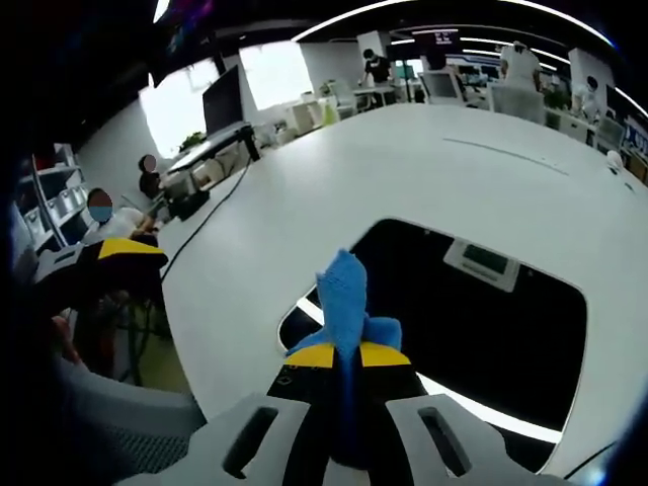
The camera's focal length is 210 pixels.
The blue cleaning cloth at (346,299) — depth? Answer in centimetres. Answer: 11.6cm.
Estimate, in the real 3D scene, the distance from the blue cleaning cloth at (346,299) to the surface at (315,251). Answer in centimetres. Answer: 10.6cm.
Can you tell if the surface at (427,138) is closer to the camera than the surface at (334,358)? Answer: No.
